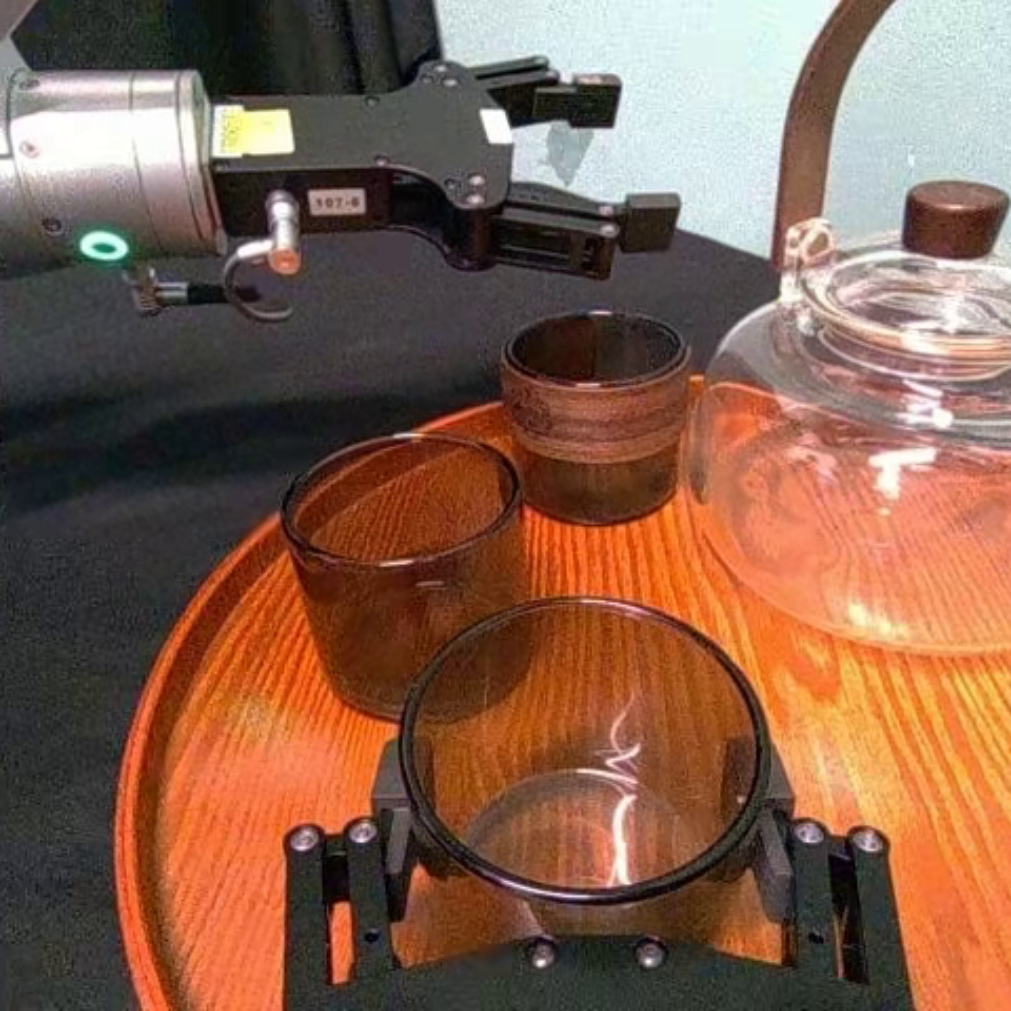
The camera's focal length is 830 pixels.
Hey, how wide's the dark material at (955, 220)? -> 0.025 m.
